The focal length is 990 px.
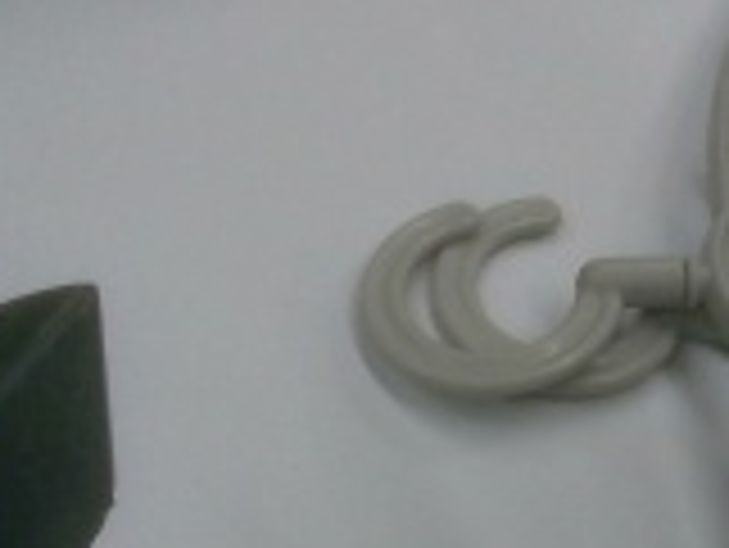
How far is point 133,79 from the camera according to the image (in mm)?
307

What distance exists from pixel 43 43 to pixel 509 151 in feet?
0.500

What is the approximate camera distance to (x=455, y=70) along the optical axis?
0.320 metres

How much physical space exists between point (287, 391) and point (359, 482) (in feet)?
0.097

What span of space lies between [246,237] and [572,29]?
146 millimetres

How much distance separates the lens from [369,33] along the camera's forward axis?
32.9 cm

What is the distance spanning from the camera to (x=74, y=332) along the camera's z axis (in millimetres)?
93

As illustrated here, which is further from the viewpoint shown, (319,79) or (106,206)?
(319,79)

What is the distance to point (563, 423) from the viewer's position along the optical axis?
233mm

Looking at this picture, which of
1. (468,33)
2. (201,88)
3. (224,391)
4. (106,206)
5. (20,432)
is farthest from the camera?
(468,33)

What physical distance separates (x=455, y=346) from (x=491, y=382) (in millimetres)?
18

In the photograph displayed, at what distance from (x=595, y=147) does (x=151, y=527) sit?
0.172 metres

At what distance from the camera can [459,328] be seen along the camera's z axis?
0.804ft

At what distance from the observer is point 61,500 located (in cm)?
8.9

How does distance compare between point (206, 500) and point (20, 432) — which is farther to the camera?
point (206, 500)

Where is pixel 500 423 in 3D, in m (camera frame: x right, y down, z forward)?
(0.032, 0.035, 0.232)

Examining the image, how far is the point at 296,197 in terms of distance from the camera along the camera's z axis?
0.912 feet

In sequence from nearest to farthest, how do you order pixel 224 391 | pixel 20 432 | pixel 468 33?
pixel 20 432
pixel 224 391
pixel 468 33

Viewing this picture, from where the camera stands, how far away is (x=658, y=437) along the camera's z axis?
0.758 ft

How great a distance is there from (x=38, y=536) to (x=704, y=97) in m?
0.282

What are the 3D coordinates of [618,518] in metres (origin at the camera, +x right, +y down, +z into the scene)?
(0.056, 0.054, 0.217)

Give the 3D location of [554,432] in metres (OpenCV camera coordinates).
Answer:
(0.045, 0.037, 0.231)
